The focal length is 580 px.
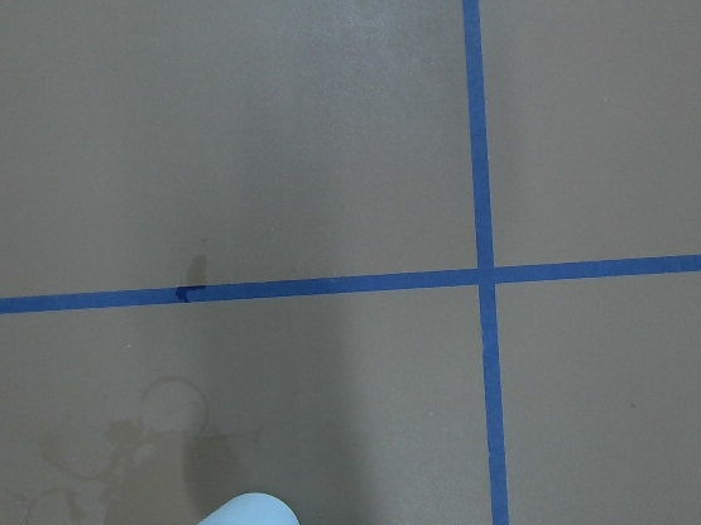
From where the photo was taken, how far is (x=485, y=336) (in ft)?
1.17

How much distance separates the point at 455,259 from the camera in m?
0.36

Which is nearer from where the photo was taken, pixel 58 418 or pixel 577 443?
pixel 577 443

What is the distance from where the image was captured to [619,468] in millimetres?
348

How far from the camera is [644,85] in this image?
13.82 inches

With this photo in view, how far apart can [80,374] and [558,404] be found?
0.30 m

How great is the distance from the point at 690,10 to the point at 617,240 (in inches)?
5.73

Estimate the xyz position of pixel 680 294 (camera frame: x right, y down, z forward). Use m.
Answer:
(0.199, 0.019, 0.347)

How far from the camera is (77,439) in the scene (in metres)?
0.37

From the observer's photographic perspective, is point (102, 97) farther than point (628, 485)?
Yes

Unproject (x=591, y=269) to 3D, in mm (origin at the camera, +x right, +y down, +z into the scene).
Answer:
(147, 4, 351)

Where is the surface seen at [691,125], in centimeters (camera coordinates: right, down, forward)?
(20.6, -8.3, 34.9)

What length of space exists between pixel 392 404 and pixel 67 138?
0.871 ft

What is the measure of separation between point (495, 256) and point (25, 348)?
0.30 m

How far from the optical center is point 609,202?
35.1cm

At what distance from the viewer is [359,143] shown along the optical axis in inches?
14.28

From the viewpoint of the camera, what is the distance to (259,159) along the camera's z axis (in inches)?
14.44

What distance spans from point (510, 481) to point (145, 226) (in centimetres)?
27.7

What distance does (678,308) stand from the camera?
347mm

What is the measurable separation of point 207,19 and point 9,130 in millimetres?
146

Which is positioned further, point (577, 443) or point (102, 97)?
point (102, 97)
